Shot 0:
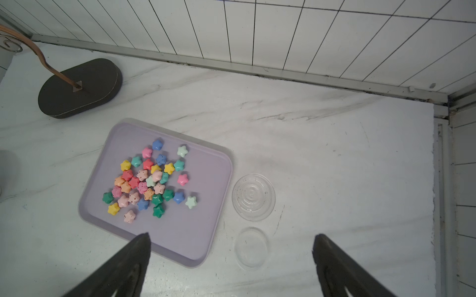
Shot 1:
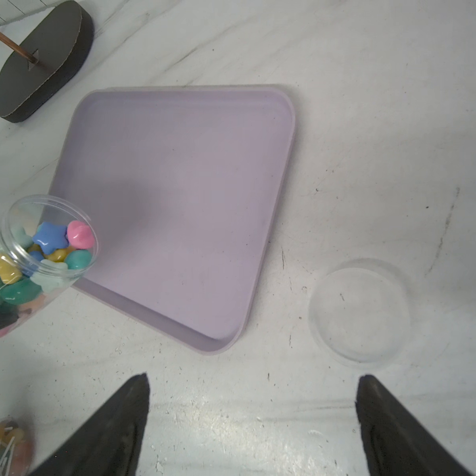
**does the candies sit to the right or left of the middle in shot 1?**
left

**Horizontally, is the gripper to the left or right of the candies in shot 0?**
right

